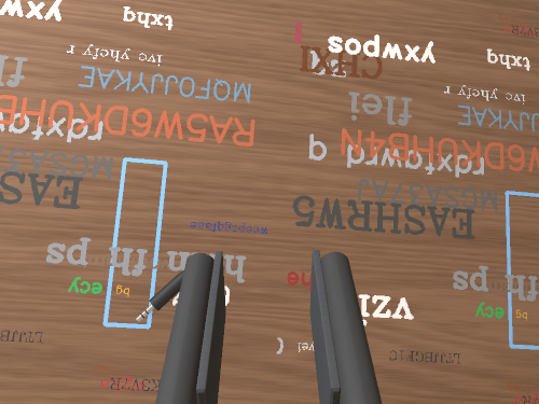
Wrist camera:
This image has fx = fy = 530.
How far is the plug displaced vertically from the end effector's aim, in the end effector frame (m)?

The plug is 0.144 m down.

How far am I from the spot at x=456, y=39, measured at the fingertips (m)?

0.349 m in a straight line.

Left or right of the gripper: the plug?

Left.

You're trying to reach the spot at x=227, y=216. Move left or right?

That's left.

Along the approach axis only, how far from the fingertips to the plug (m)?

0.166 m ahead.

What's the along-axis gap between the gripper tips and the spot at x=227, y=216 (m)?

Roughly 0.211 m.

